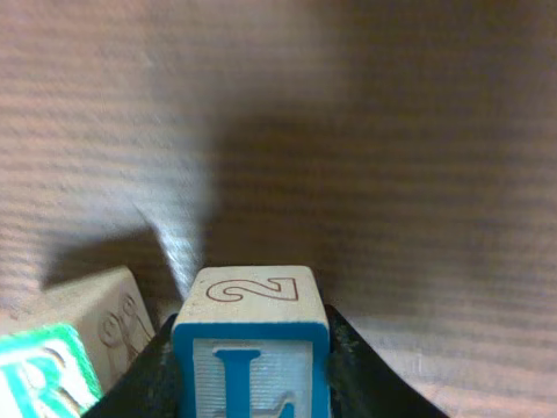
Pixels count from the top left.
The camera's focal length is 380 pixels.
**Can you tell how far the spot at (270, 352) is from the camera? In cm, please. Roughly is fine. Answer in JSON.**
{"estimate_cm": 7}

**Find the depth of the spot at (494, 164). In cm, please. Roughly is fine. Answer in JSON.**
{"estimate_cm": 9}

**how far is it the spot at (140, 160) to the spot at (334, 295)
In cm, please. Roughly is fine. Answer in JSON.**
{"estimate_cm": 6}

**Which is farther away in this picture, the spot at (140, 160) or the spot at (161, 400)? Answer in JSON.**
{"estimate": "spot at (140, 160)"}

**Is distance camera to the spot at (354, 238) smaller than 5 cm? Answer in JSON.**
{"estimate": false}

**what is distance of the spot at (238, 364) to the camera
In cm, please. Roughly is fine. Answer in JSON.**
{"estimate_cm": 7}

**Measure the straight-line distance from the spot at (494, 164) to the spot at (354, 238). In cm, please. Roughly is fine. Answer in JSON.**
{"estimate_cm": 4}

